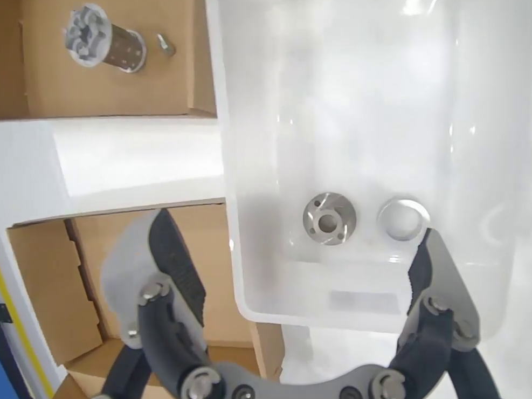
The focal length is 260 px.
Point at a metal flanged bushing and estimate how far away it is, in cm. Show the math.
Position in the image: (328, 214)
Opposite edges: (303, 218), (356, 218)
Size in pixels = 356 - 303 = 53 px
Actual size: about 5.3 cm
Distance from the camera = focal length * actual size / size in pixels = 260 * 5.3 / 53 = 26.0 cm
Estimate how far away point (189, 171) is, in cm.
29.5
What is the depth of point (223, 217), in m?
0.302
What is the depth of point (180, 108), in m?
0.273
